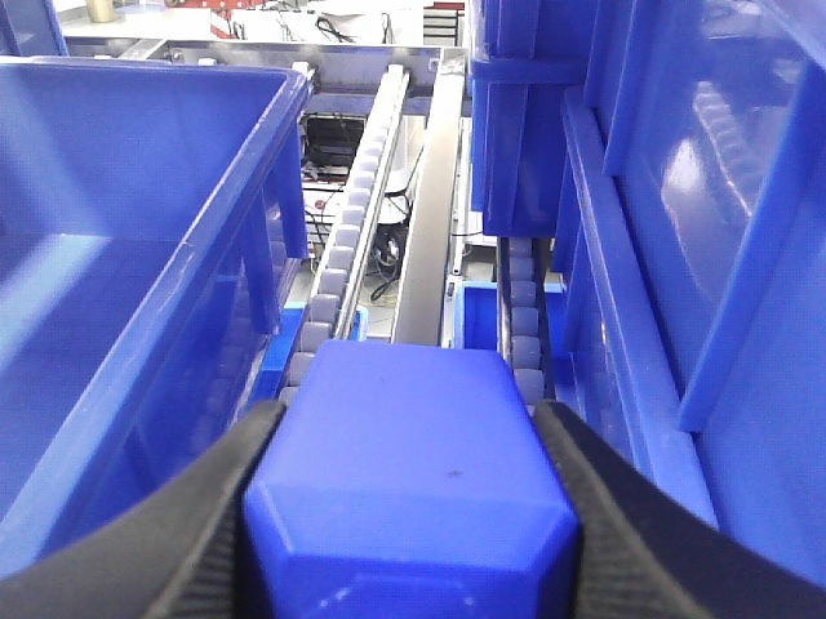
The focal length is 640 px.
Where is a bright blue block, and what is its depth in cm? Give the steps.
Position in the image: (405, 497)
Edge pixels: (253, 480), (556, 480)
Span in pixels = 556 − 253 = 303 px
Physical span ≈ 4.0 cm
Distance from the camera = focal length × physical span ÷ span in pixels = 640 × 4.0 ÷ 303 = 8.4 cm
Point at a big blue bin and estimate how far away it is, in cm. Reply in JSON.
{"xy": [152, 239], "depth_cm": 61.4}
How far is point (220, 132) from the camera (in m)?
0.54
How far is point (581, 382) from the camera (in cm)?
45.5
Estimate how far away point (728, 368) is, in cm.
21.5
